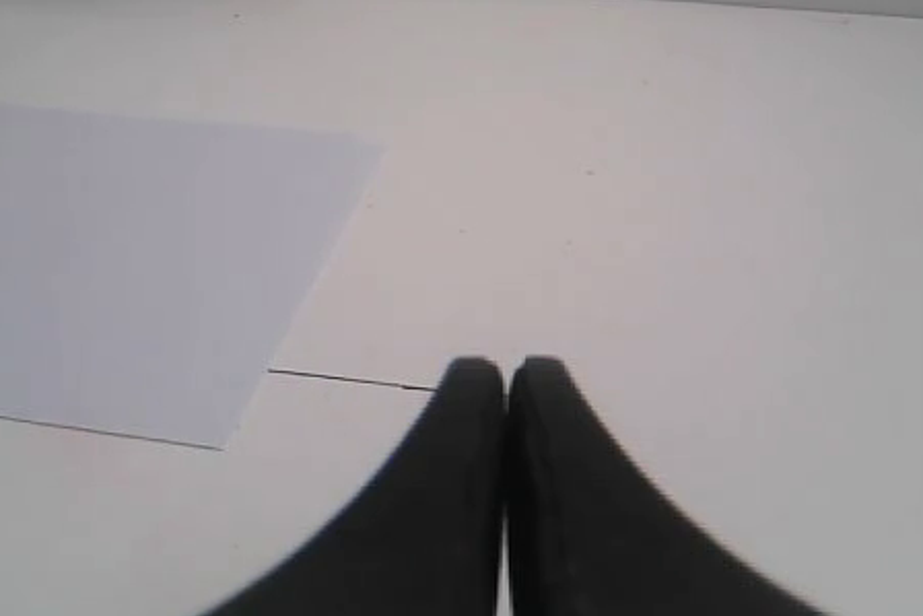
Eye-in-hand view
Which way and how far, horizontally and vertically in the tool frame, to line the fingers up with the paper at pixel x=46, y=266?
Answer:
left 18.3 centimeters / down 10.2 centimeters
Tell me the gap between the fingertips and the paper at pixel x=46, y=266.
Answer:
35.8 centimeters
